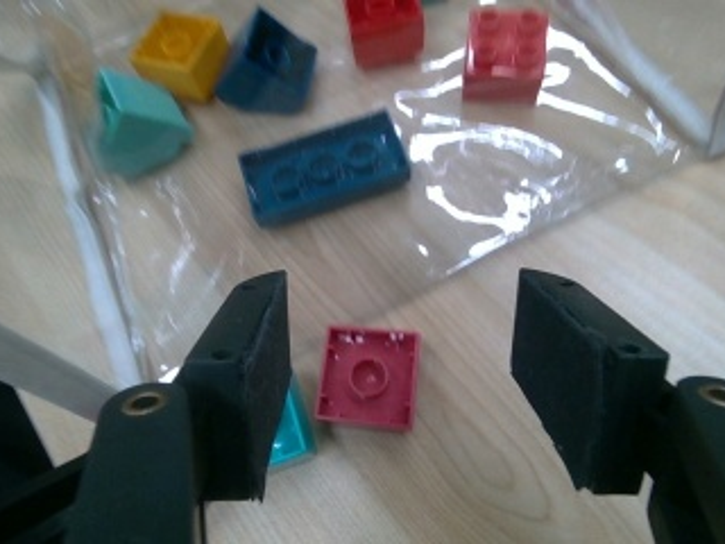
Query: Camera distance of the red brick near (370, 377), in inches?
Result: The depth is 6.4 inches.
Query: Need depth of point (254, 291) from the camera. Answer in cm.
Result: I'd estimate 9.6 centimeters.
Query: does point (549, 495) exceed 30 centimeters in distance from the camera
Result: no
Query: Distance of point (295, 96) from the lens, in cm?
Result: Approximately 21.5 centimeters.
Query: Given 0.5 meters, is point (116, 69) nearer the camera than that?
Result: yes
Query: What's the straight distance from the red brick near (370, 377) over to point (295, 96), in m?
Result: Just about 0.127 meters.
